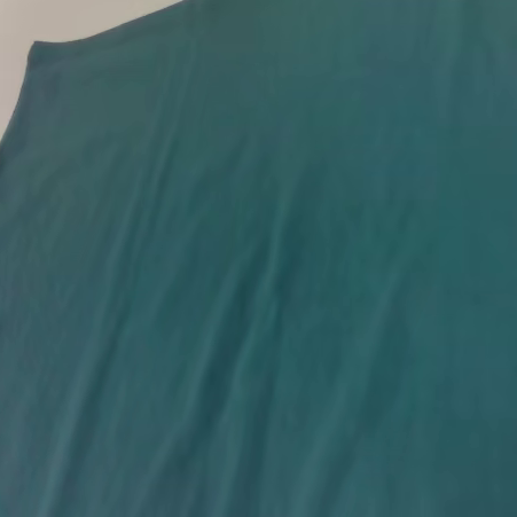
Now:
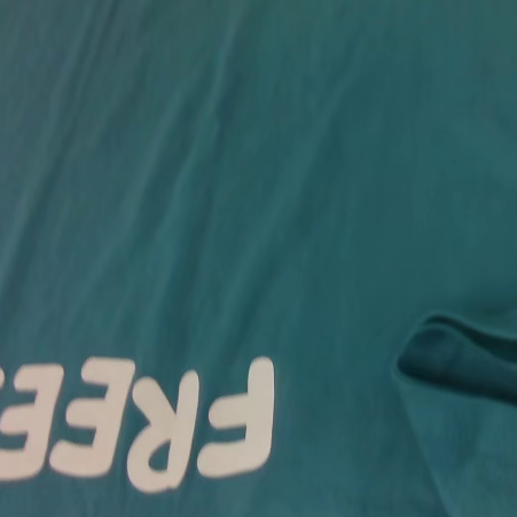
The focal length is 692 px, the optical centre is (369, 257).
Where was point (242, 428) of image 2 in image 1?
out of view
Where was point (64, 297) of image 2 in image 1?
[122, 494]
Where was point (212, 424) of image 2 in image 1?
out of view
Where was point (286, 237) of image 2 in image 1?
[355, 427]
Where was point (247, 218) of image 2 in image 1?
[312, 405]
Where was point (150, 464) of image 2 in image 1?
out of view
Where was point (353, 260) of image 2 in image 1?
[430, 454]
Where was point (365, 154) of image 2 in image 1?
[430, 335]
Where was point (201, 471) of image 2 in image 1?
out of view
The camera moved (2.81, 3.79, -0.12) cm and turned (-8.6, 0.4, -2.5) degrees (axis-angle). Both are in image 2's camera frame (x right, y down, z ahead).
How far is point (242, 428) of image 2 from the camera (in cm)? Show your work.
Match in image 1: out of view, so can't triangulate
Depth by eye ≈ 29.0 cm
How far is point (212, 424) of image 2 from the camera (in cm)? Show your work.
Match in image 1: out of view, so can't triangulate
Depth by eye ≈ 29.6 cm
